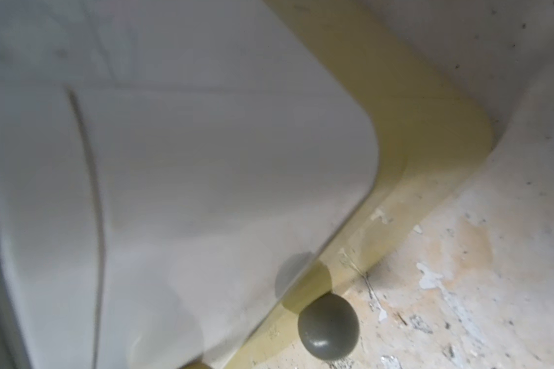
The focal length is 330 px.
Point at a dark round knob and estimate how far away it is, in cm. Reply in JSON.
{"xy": [330, 318], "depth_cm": 14.7}
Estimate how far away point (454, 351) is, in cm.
14.6
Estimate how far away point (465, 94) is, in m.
0.125
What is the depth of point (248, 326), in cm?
12.0
